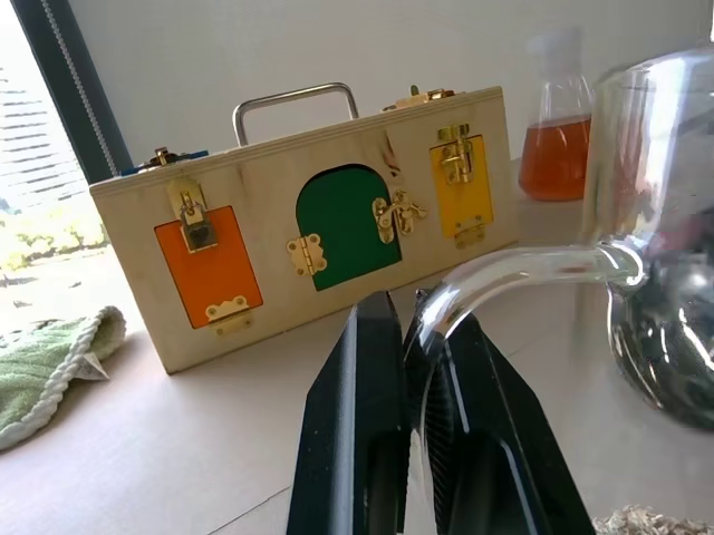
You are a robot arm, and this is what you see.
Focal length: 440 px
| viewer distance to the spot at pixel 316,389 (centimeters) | 6.8 |
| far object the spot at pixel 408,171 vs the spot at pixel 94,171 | spot at pixel 94,171 |
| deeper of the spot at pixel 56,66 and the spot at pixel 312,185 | spot at pixel 56,66 |
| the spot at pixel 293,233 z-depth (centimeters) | 28.7 |
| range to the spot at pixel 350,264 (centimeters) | 30.9 |
